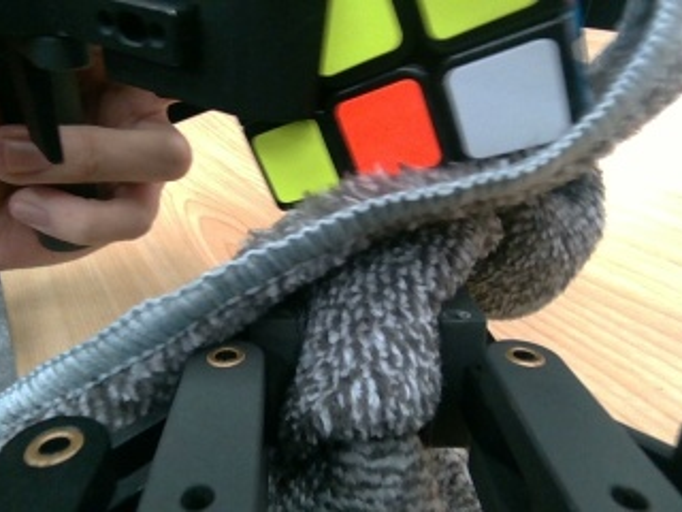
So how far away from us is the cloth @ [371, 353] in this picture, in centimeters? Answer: 6.8 cm
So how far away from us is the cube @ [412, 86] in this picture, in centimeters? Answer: 7.0 cm
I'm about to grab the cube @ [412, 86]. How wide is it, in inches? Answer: 0.6 in
